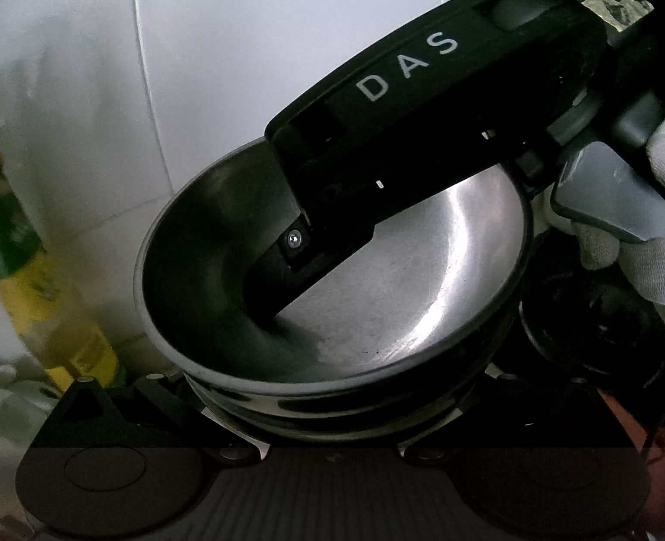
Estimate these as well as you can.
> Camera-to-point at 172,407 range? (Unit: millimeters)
75 mm.
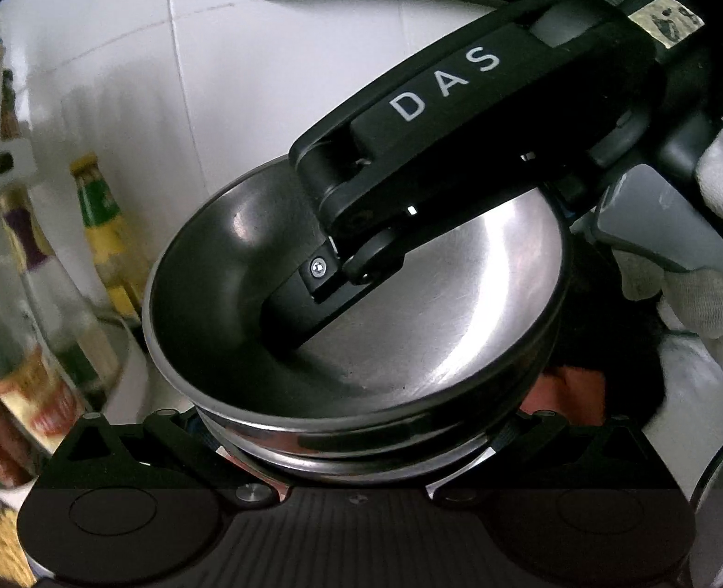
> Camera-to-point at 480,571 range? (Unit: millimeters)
37 mm.
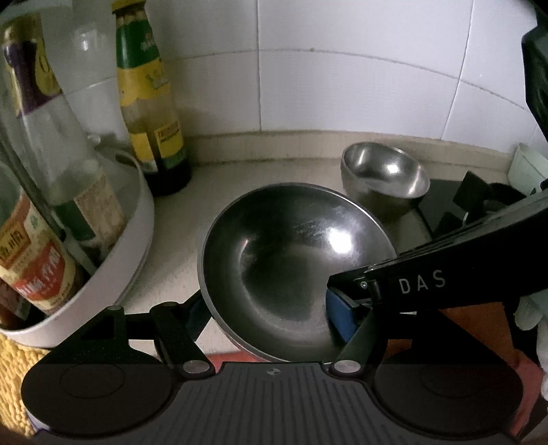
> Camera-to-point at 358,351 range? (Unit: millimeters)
69 mm.
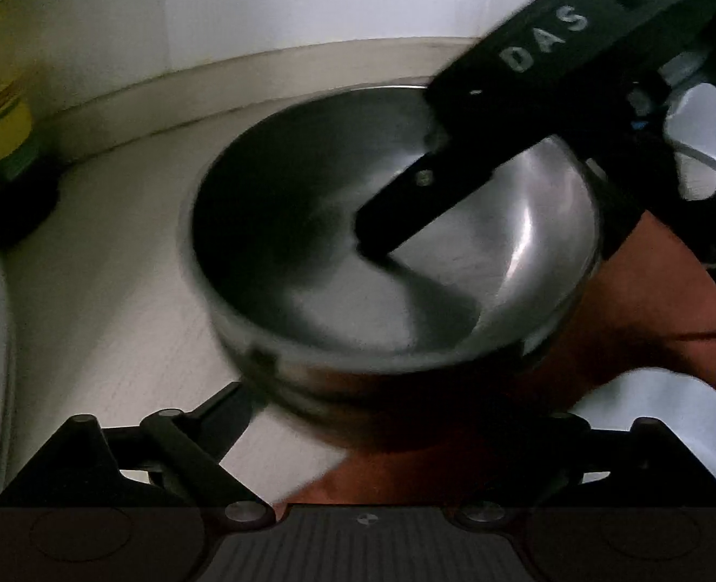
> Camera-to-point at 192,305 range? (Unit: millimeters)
145 mm.
